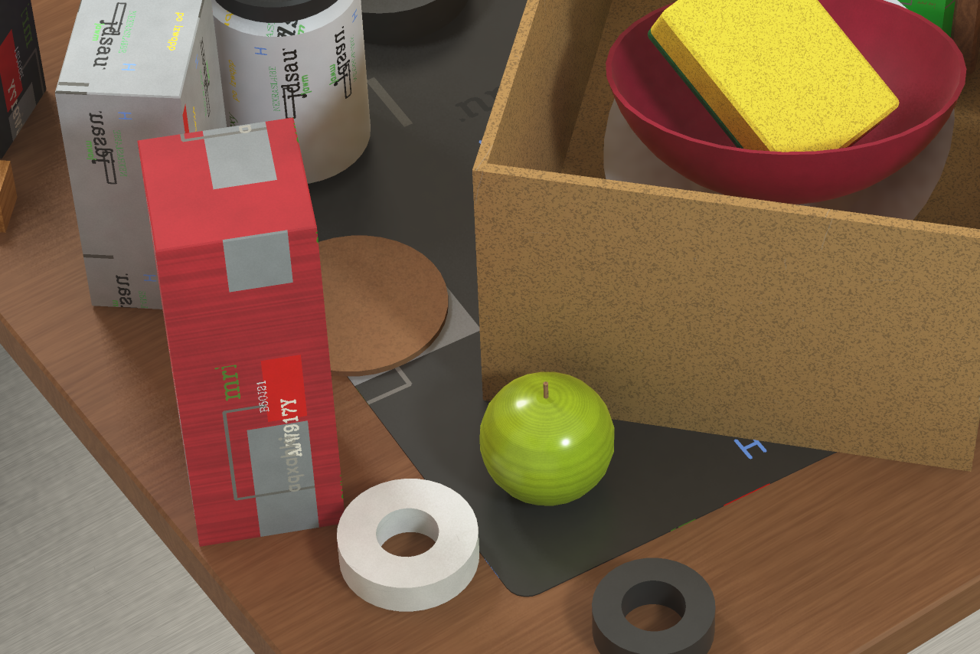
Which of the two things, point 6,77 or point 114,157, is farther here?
point 6,77

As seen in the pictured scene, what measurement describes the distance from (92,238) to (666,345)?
32.0cm

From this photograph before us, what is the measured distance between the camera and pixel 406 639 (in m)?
1.60

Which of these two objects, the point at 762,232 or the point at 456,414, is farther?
the point at 456,414

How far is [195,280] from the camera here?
1505mm

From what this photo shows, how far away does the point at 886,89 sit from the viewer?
1.68 metres

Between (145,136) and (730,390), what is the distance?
331 millimetres

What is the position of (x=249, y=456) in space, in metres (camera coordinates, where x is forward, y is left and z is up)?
(1.601, 0.120, -0.064)

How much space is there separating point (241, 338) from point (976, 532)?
1.290 ft

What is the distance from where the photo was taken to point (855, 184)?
65.40 inches

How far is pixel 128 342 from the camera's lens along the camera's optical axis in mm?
1745

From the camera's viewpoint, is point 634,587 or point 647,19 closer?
point 634,587

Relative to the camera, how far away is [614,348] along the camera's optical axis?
165.5cm

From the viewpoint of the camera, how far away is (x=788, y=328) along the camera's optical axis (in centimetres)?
161.5

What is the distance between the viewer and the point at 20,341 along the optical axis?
1.75 metres

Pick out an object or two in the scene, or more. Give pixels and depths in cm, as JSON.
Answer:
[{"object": "coaster", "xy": [379, 303], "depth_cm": 175.2}]

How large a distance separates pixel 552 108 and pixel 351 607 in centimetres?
31.7

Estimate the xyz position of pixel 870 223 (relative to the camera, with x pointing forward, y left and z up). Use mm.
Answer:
(1550, -184, 50)
